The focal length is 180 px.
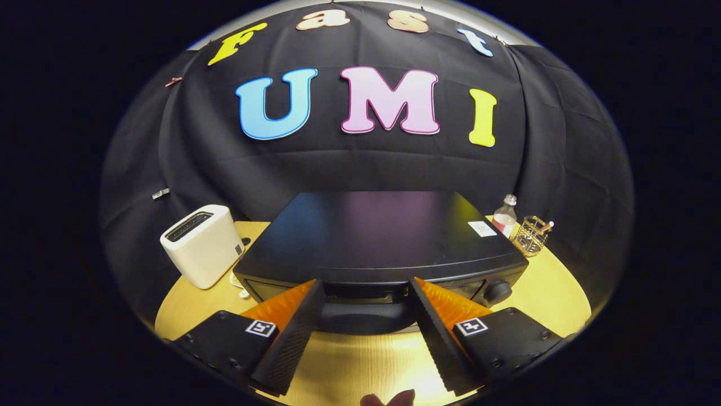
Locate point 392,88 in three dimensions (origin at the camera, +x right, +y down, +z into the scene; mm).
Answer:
(97, -503, 523)

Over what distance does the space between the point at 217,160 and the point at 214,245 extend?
50.8cm

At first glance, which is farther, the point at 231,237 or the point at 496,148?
the point at 496,148

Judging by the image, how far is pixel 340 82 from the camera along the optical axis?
50.0 centimetres

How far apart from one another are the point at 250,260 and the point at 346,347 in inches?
8.76

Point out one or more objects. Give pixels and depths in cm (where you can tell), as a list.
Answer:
- clear bottle (505, 216)
- toaster oven (383, 237): 20.5 cm
- wire holder (532, 234)
- light wooden table (552, 293)
- round knob (497, 291): 15.1 cm
- white slot toaster (201, 244)

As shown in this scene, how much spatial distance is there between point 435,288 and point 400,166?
0.610 metres

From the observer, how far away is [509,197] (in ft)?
1.112

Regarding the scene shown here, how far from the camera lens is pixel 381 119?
1.905 ft

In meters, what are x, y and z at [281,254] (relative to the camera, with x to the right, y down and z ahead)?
(-0.089, 0.054, 0.177)

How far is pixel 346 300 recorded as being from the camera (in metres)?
0.153

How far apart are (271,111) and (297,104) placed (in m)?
0.108

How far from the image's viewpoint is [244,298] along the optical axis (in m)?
0.292

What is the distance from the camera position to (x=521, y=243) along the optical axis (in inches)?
16.09

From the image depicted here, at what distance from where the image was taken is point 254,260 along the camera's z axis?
166 mm

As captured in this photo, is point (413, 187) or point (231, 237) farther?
point (413, 187)

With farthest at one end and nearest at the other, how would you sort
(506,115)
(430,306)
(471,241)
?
1. (506,115)
2. (471,241)
3. (430,306)

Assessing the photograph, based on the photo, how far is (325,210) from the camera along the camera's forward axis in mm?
269
